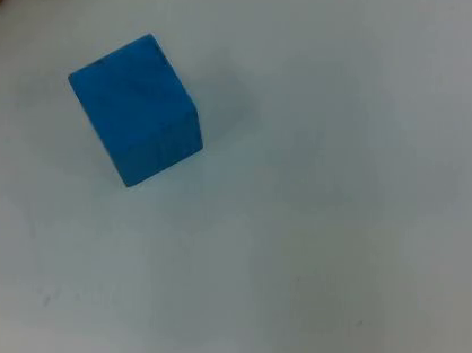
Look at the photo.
please estimate depth for the blue cube
Answer:
The depth is 34.8 centimetres.
the blue cube how wide
Answer:
Roughly 5.0 centimetres.
